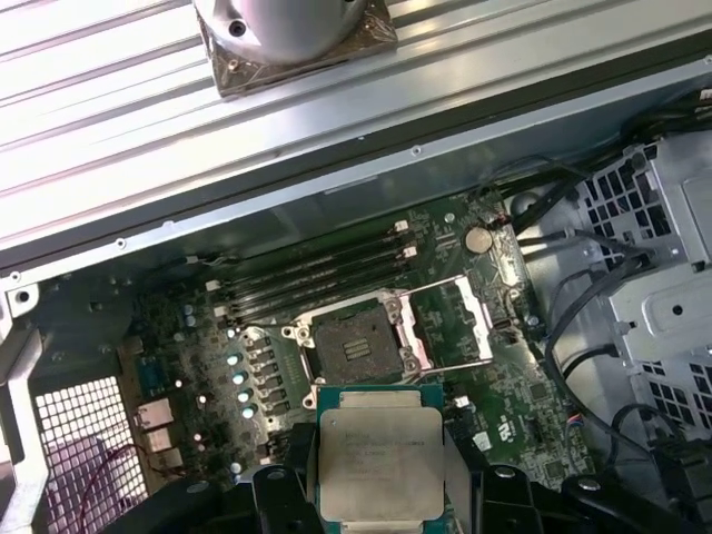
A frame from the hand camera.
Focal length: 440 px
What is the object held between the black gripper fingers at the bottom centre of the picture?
A CPU

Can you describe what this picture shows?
A black gripper holds a CPU in front of an open computer case, with a green motherboard, an open processor socket, memory slots and black cables visible inside.

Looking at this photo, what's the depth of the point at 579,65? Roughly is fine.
363 mm

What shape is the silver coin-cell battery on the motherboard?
Round, like a disc

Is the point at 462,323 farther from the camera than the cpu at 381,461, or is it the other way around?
the point at 462,323

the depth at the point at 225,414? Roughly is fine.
335 mm

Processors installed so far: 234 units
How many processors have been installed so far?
234 units

